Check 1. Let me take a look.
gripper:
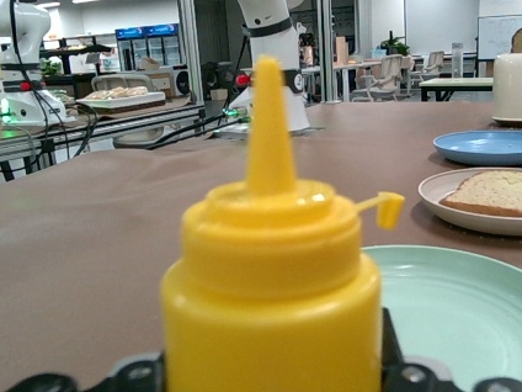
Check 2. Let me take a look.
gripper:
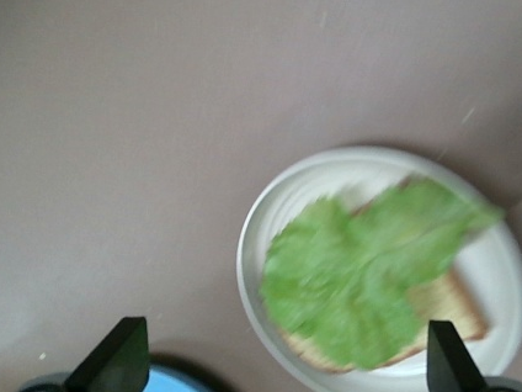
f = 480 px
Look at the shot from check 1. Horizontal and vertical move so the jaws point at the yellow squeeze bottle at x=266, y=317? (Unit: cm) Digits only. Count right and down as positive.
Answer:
-0.1, -3.8
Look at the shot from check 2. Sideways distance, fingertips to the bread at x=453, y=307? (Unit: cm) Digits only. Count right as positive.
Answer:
9.6
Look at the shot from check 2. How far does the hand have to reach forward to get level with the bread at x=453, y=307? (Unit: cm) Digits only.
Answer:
13.8
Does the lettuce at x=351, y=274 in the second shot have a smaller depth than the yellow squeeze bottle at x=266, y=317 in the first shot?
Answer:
No
